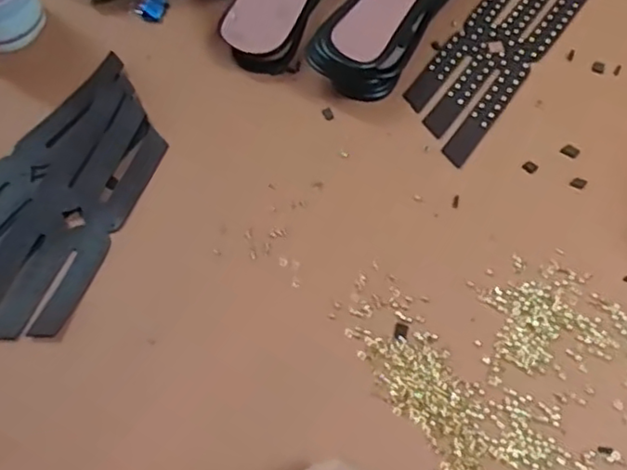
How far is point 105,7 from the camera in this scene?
52.4 cm

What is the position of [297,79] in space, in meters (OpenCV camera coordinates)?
(-0.013, -0.123, 0.504)

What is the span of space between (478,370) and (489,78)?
0.227 metres

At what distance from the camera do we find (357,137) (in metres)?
0.474

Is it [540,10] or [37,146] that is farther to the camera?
[540,10]

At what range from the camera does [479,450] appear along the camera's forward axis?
377mm

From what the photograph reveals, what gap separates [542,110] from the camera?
48.8 cm

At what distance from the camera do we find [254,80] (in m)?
0.500

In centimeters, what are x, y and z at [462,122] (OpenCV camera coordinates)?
(11.0, -8.4, 48.2)

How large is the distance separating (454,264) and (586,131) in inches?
5.94

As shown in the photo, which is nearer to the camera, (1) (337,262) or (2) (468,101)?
(1) (337,262)

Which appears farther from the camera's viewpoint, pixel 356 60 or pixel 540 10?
pixel 540 10

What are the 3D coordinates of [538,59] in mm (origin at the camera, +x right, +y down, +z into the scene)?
(175, -136, 508)

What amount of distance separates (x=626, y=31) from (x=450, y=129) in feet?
0.577

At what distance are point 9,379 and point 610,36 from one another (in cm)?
51.5

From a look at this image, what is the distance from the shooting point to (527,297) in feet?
1.379

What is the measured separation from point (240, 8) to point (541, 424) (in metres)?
0.364

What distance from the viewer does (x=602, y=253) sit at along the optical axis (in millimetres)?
436

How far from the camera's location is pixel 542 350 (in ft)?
1.329

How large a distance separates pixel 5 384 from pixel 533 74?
442mm

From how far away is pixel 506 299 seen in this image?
16.52 inches
